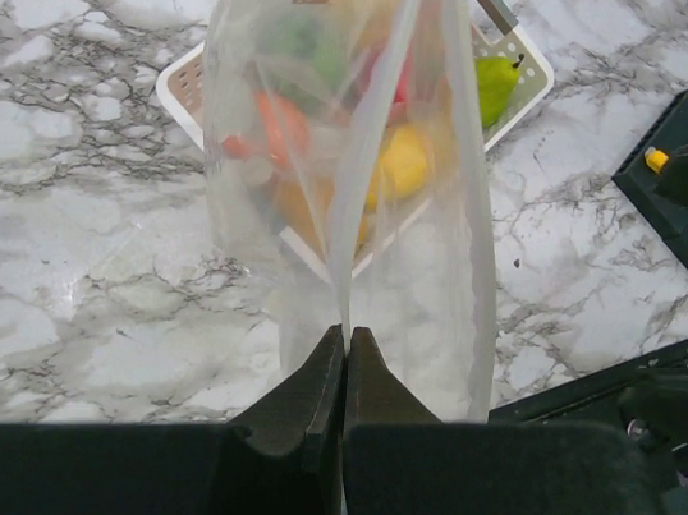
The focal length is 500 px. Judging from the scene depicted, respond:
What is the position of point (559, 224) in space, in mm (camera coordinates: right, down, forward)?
(240, -37, 543)

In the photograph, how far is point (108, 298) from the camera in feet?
1.417

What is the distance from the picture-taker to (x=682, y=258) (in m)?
0.573

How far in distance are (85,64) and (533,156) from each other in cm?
44.6

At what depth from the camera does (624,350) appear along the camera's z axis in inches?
21.65

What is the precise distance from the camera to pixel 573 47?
22.46 inches

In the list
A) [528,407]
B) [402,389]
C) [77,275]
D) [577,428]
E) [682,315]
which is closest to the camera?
[577,428]

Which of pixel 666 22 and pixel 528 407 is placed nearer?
pixel 528 407

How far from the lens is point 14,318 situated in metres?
0.415

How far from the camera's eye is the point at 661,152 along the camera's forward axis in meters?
0.539

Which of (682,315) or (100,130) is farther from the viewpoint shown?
(682,315)

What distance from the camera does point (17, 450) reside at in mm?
33

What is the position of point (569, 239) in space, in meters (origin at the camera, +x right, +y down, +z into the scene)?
(0.252, -0.020, 0.545)

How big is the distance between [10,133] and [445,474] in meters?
0.499

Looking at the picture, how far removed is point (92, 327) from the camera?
42.7 centimetres

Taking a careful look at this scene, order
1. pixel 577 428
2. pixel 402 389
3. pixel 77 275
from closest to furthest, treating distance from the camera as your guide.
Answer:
pixel 577 428 → pixel 402 389 → pixel 77 275

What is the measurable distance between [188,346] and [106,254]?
104 millimetres

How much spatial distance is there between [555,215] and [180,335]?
406mm

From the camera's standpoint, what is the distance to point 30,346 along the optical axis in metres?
0.415

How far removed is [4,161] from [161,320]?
0.179 metres

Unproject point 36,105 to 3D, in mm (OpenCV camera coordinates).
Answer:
(-256, -127, 434)

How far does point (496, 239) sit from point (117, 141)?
0.375 meters

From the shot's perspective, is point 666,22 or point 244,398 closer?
point 244,398
